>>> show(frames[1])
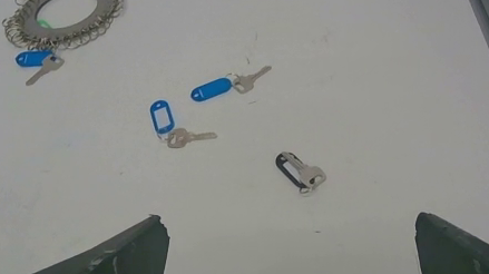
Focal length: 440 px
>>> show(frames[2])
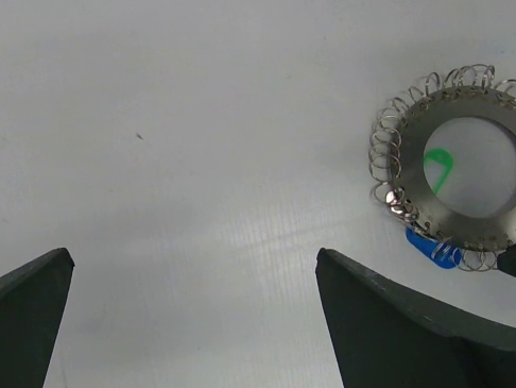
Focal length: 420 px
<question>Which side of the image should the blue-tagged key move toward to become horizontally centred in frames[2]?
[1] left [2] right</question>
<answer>1</answer>
